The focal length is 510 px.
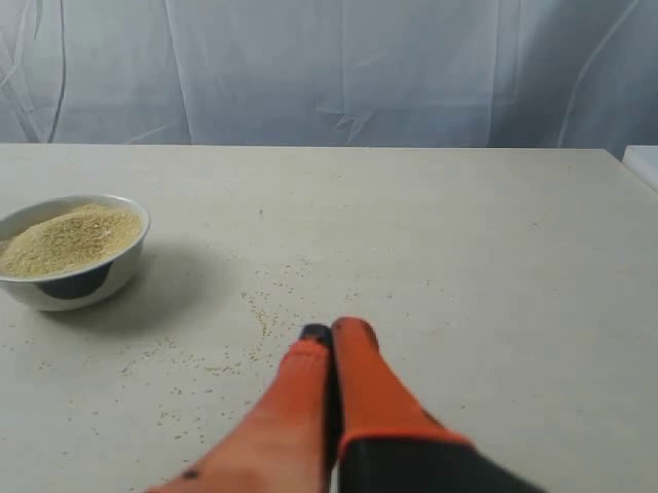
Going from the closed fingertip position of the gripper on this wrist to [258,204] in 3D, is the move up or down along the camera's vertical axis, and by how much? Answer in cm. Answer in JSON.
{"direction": "up", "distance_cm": 5.5}

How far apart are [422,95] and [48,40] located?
1.811 feet

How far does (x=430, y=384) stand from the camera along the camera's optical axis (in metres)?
0.342

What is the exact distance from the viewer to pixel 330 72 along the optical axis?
0.749 m

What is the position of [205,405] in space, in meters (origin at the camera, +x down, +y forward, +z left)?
(0.117, 0.329, 0.079)

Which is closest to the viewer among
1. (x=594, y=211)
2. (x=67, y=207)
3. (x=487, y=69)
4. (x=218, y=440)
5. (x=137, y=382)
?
(x=218, y=440)

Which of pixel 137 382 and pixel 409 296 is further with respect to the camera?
pixel 409 296

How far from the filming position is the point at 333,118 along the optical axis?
0.787 metres

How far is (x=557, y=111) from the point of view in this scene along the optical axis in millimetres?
765

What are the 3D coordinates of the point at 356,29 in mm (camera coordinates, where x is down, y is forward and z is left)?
(-275, 715, -40)

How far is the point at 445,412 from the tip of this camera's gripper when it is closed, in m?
0.233

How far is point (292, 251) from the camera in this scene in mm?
477

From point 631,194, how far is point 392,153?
0.912ft

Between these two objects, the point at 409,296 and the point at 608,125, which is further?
the point at 608,125

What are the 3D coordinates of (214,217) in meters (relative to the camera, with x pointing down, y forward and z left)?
(-0.008, 0.530, 0.118)

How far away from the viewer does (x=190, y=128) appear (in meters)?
0.807

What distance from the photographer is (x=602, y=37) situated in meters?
0.705

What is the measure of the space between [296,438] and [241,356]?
0.304 meters

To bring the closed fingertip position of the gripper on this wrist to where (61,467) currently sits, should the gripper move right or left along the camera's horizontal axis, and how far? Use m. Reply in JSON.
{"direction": "left", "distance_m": 0.154}

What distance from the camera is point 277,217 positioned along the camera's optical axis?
1.738 ft

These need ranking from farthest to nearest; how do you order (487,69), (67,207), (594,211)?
(487,69)
(594,211)
(67,207)

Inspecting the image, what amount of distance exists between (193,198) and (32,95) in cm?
42.0

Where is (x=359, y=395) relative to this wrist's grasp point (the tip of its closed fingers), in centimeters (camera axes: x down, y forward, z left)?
(-0.6, -3.7, -0.4)

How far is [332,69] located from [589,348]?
52.5cm

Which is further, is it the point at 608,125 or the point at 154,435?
the point at 608,125

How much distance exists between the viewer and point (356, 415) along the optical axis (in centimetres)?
7.7

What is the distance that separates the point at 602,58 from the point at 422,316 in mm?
545
